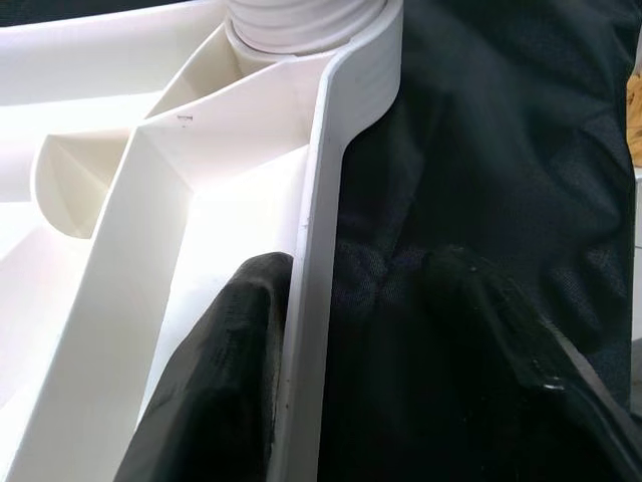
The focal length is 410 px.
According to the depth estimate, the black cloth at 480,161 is 5 inches from the camera.
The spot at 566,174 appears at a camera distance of 5 inches.
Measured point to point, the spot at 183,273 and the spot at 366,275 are 2 inches apart.
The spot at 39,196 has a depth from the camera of 4 inches.
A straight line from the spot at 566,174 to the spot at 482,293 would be 3 inches long.
